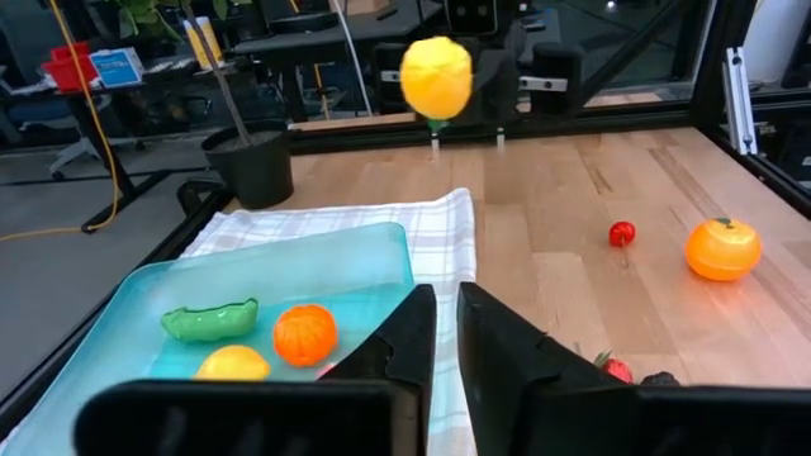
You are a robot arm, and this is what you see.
Is the green pod to the left or right of the yellow fruit seen at (435, 67) in the image? Format: JSON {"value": "left"}
Looking at the gripper camera image, is the yellow fruit seen at (435, 67) narrower than 20 mm? Format: JSON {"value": false}
Tell me whether the green pod needs to go down or up in the image to reach the yellow fruit seen at (435, 67). Format: JSON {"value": "up"}
